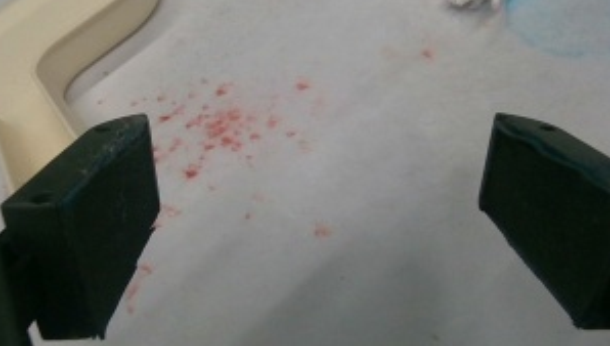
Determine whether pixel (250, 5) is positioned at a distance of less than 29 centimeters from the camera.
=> Yes
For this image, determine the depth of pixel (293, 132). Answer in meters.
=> Roughly 0.152 meters
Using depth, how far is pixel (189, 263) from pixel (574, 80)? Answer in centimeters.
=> Roughly 13.1 centimeters
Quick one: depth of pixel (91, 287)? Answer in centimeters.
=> Roughly 7.2 centimeters
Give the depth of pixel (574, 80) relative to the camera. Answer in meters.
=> Roughly 0.138 meters
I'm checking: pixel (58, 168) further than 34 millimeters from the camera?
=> Yes
